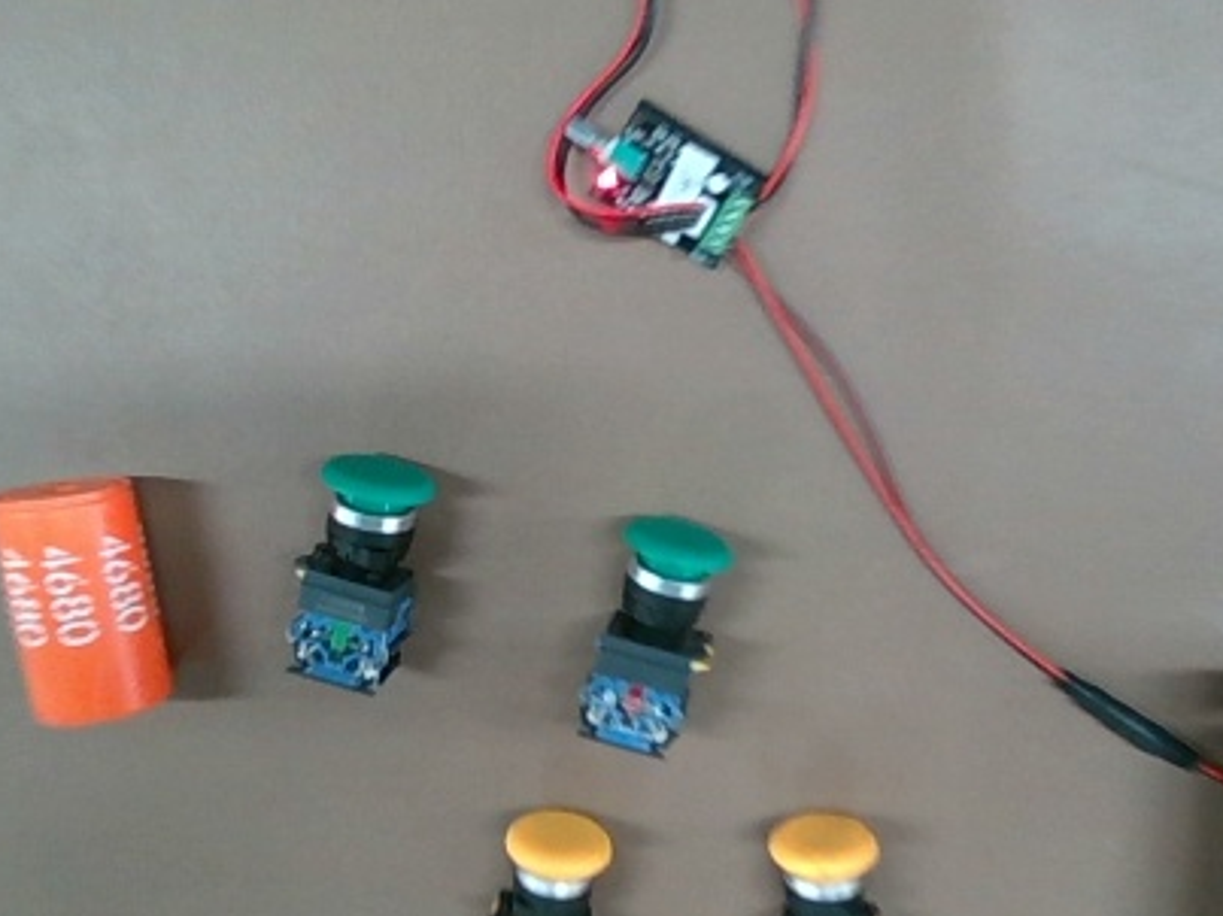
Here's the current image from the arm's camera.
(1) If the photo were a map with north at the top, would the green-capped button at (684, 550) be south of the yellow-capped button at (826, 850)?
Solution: No
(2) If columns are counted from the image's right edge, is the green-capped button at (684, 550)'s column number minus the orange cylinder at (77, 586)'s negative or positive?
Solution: Negative
